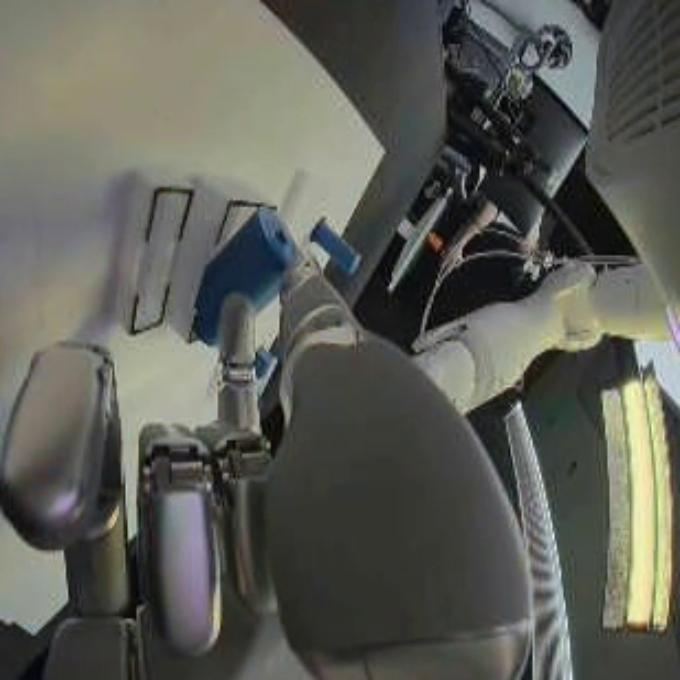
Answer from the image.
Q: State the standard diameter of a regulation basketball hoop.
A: 18 inches (about 46 cm)
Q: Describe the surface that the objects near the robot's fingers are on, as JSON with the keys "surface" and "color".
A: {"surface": "tabletop", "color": "off-white"}
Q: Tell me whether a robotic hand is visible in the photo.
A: Yes, a robotic hand is visible.
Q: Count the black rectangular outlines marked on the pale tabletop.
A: There are two black rectangular outlines.
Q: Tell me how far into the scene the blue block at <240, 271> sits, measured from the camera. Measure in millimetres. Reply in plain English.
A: Roughly 131 mm from the viewpoint.
